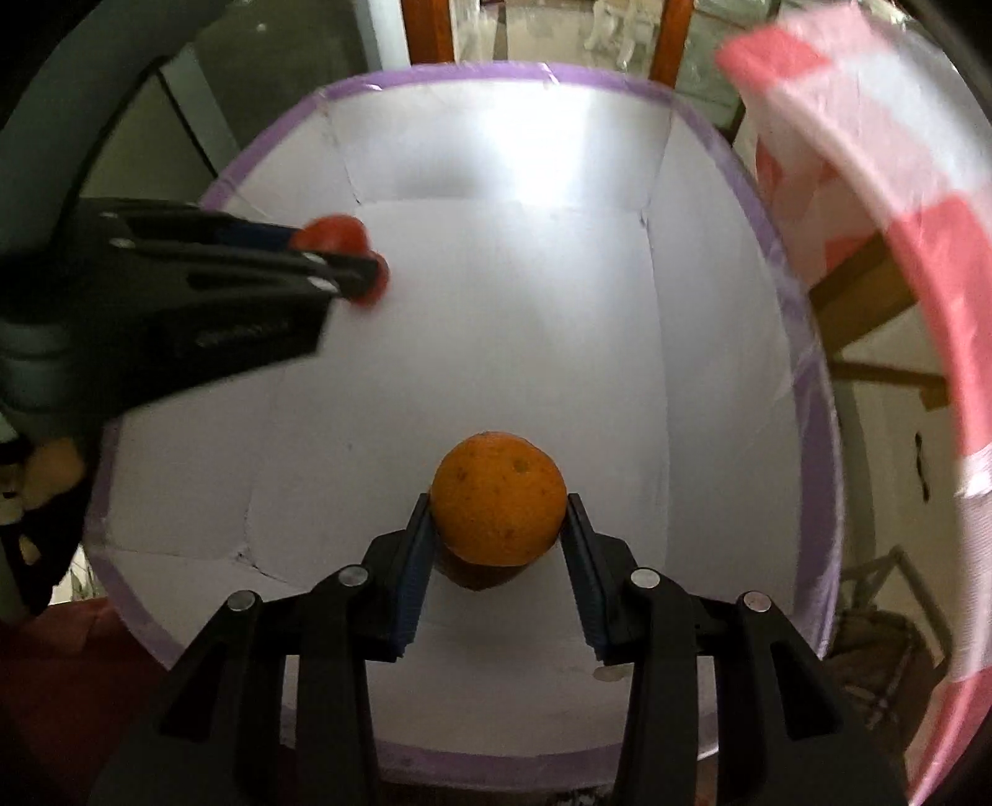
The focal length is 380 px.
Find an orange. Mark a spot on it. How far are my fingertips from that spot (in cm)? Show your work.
Where the fingertips would meet: at (500, 517), depth ~ 12.9 cm
Orange: at (499, 484), depth ~ 10.5 cm
Ahead = object depth - fingertip depth = 10.5 - 12.9 = -2.4 cm
Right of the fingertips ~ -0.1 cm
Down from the fingertips ~ -1.7 cm
Distance = sqrt(ahead**2 + right**2 + down**2) = sqrt((-2.4)**2 + (-0.1)**2 + (-1.7)**2) = 2.9 cm
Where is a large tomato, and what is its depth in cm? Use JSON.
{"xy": [331, 234], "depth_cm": 13.3}
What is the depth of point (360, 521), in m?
0.189
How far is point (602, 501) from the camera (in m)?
0.189
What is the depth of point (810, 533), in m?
0.075
